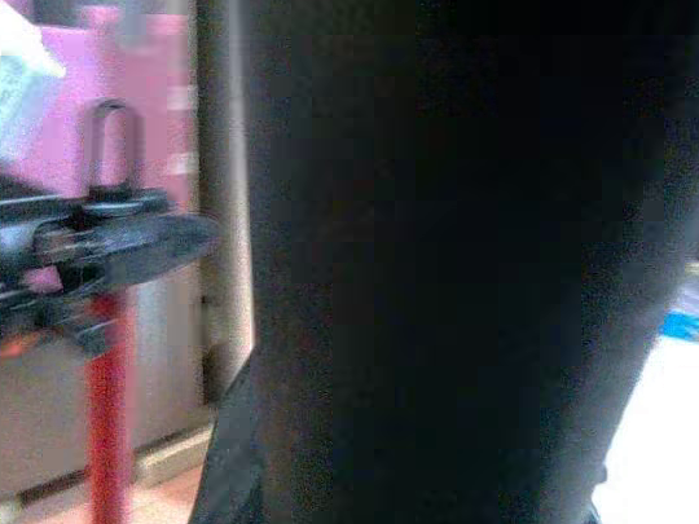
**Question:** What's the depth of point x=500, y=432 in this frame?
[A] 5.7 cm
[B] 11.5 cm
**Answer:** A

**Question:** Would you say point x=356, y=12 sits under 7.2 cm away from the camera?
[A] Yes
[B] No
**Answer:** A

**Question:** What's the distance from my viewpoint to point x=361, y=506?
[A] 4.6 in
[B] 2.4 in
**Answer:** B

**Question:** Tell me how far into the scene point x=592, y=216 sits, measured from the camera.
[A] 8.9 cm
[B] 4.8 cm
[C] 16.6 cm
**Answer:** B

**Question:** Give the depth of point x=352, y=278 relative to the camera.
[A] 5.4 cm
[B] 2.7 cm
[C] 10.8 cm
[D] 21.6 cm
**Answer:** A

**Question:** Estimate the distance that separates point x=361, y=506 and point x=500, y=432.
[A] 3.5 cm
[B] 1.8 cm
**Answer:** B

